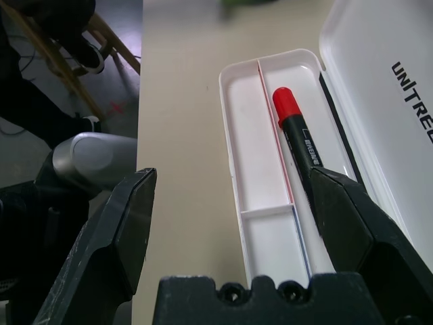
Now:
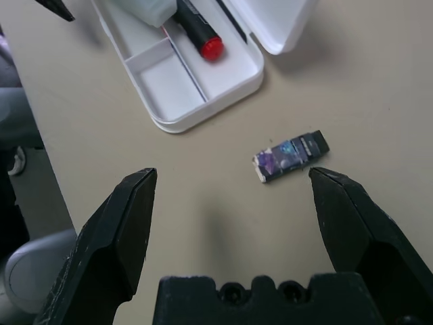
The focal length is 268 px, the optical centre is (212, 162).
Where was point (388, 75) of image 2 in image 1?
out of view
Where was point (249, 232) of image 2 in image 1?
out of view
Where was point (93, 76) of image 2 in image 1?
[202, 202]
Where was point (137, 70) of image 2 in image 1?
[248, 217]
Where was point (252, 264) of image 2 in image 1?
out of view
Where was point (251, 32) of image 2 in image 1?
hidden
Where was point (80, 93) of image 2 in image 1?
[185, 214]
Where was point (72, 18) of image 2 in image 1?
hidden
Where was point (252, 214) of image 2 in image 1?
out of view
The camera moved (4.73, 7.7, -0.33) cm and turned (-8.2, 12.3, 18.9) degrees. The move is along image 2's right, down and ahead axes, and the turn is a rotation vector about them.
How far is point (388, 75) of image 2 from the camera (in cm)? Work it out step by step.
In image 1: out of view, so can't triangulate
Depth by eye ~ 17.4 cm
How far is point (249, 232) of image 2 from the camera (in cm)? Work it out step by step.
In image 1: out of view, so can't triangulate
Depth by eye ~ 16.2 cm
